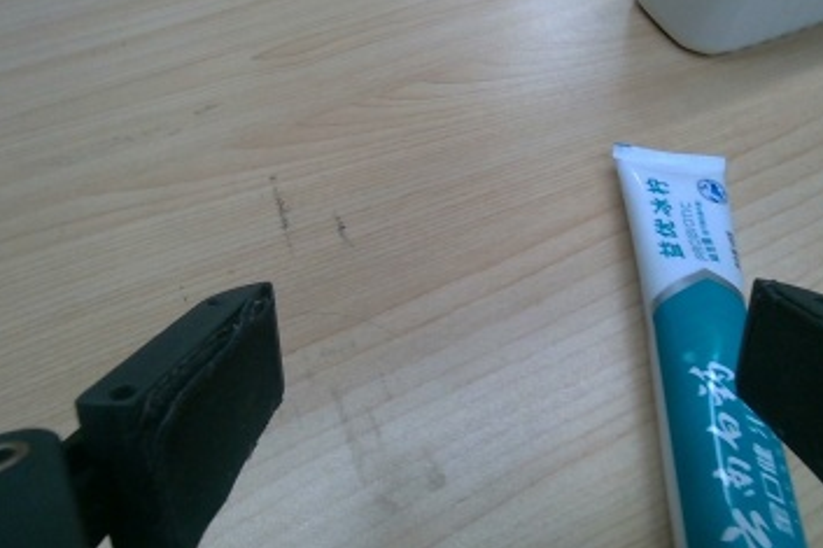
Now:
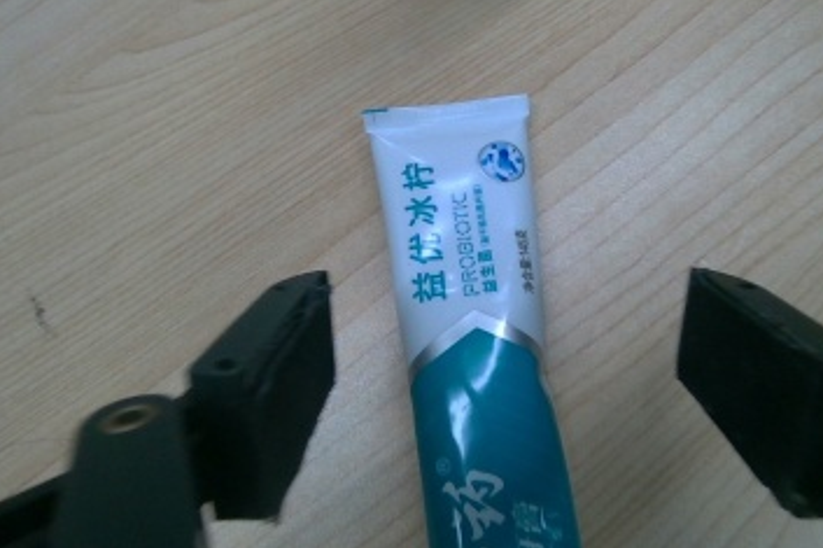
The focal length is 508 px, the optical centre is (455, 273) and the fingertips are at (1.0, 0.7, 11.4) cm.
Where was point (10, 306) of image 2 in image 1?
[319, 220]
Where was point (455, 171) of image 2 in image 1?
[682, 189]
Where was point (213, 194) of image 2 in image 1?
[484, 178]
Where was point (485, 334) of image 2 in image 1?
[713, 283]
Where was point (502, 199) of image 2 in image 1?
[715, 212]
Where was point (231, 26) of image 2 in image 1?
[506, 81]
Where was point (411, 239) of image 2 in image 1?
[655, 220]
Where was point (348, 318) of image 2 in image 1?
[584, 275]
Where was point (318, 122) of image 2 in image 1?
[567, 149]
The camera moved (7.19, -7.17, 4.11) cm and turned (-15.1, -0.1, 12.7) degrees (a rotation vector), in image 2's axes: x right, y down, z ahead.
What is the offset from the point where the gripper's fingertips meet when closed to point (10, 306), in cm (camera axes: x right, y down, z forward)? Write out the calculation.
In image 1: (319, 220)
Lens distortion: small
Corrected for the turn = (319, 220) rotated by (15.1, 0.1, -12.7) degrees = (288, 113)
Shift in x = 288 - 10 = 278 px
Pixels from centre = 288 - 455 = -167 px
Depth = (focal length * move right - pixels from centre * move ahead) / shift = (508 * 7.19 - (-167) * 4.11) / 278 = (3652.52 - (-686.37)) / 278 = 4338.89 / 278 = 15.6 cm
Right of the camera = (x - centre x) * depth / focal length = (10 - 455) * 15.6 / 508 = -13.7 cm
Down from the camera = (y - centre y) * depth / focal length = (306 - 273) * 15.6 / 508 = 1.0 cm
Offset = (right, down, depth) - fingertips = (-13.7, 1.0, 15.6) - (1.0, 0.7, 11.4) = (-14.7, 0.3, 4.2) cm
Would closing now pinch that exact spot? no
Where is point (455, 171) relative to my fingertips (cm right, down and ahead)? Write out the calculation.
In image 1: (682, 189)
Lens distortion: small
Corrected for the turn = (682, 189) rotated by (15.1, 0.1, -12.7) degrees = (663, -13)
Shift in x = 663 - 455 = 208 px
Pixels from centre = 663 - 455 = 208 px
Depth = (focal length * move right - pixels from centre * move ahead) / shift = (508 * 7.19 - 208 * 4.11) / 208 = (3652.52 - 854.88) / 208 = 2797.64 / 208 = 13.5 cm
Right of the camera = (x - centre x) * depth / focal length = (455 - 455) * 13.5 / 508 = 0.0 cm
Down from the camera = (y - centre y) * depth / focal length = (171 - 273) * 13.5 / 508 = -2.7 cm
Offset = (right, down, depth) - fingertips = (0.0, -2.7, 13.5) - (1.0, 0.7, 11.4) = (-1.0, -3.4, 2.1) cm
Would closing now pinch that exact spot? no
